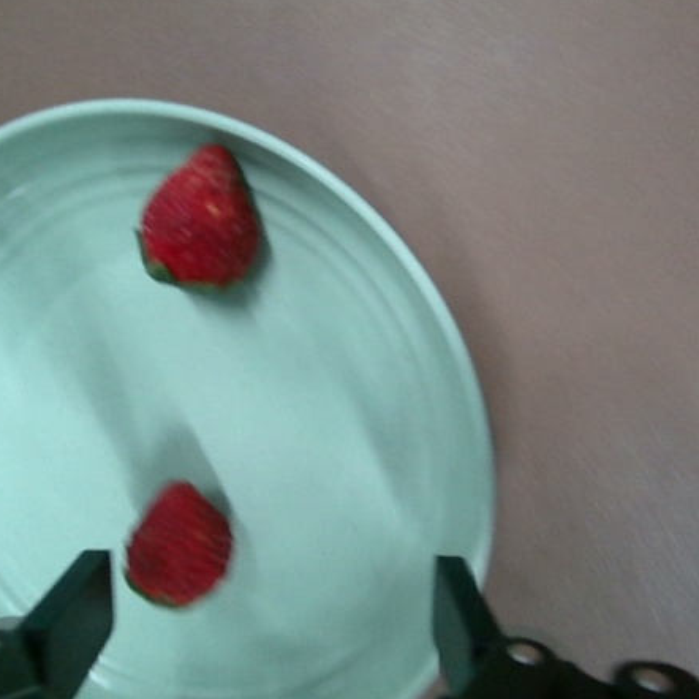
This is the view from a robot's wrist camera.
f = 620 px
With sorted(objs, key=lambda o: -o.x), would the pale mint-green plate at 34,381 appear before or after a detection at the image's centre column?

After

To hide the red strawberry at 182,543, which half of the photo should you cover, the left or right?

Left

If you ran np.flipud on the photo, which side would the pale mint-green plate at 34,381 appear on, right or left?

Left

